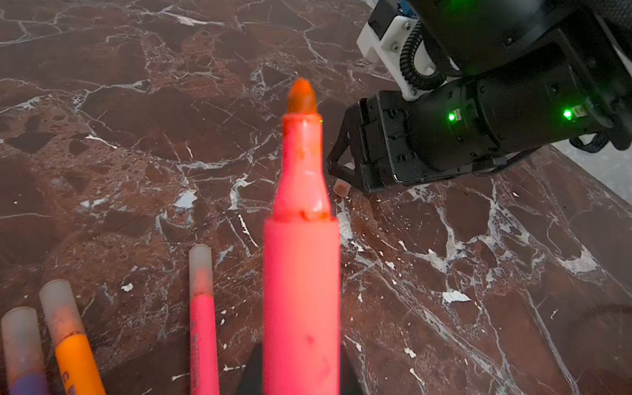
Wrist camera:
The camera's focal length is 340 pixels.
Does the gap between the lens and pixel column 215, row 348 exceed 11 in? No.
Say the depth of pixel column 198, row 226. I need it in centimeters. 26.7
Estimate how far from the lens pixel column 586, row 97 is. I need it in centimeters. 16.8
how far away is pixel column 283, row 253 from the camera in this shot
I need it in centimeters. 6.4
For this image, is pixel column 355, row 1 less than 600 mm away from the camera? No.
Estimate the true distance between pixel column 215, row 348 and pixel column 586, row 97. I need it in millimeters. 238
